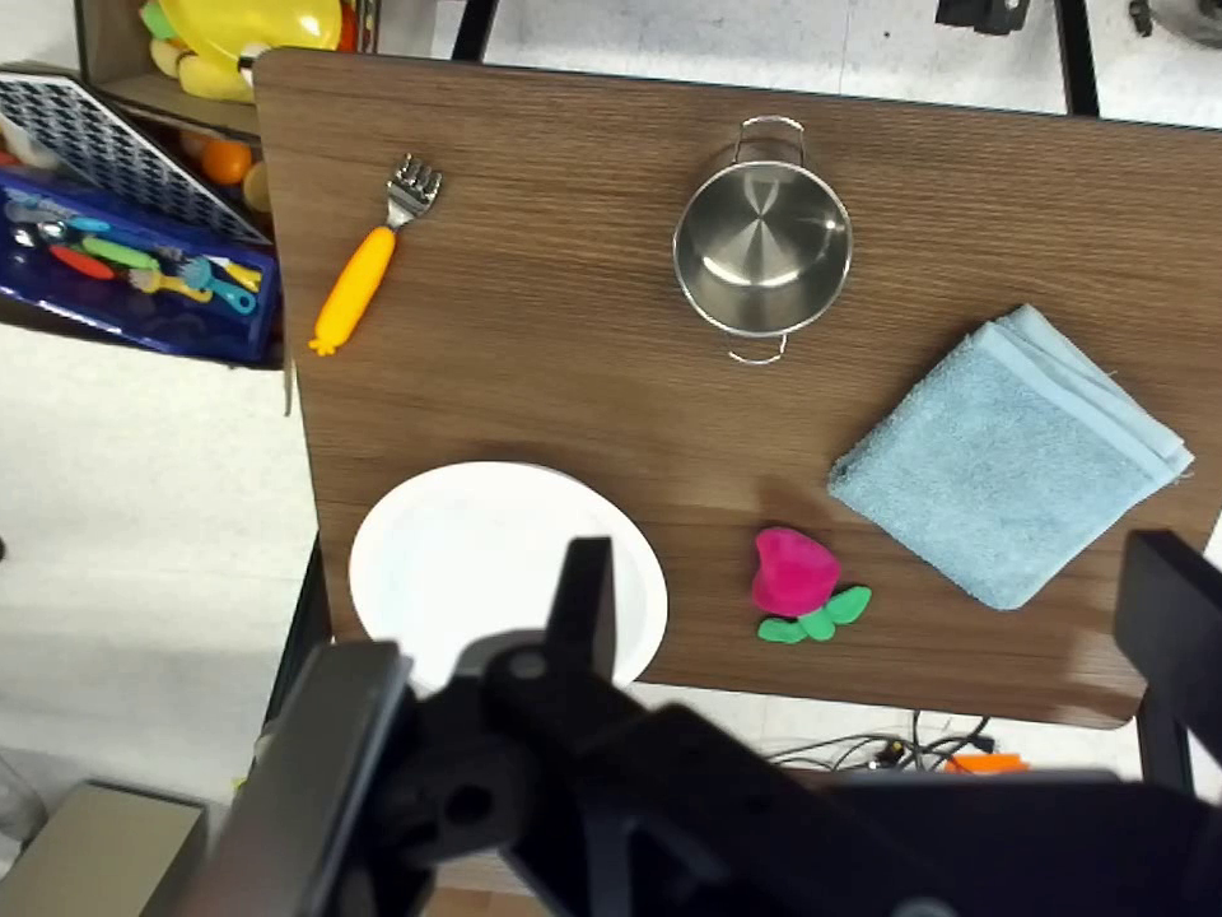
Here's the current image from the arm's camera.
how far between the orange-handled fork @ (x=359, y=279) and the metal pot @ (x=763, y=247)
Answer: It's about 24.6 cm.
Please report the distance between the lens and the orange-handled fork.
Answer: About 57.0 cm.
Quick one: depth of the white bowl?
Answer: The white bowl sits about 66.1 cm away.
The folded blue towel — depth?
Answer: Close to 57.8 cm.
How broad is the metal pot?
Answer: Best guess: 10.0 cm.
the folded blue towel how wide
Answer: The folded blue towel: about 16.6 cm.
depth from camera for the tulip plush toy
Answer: 64.9 cm.
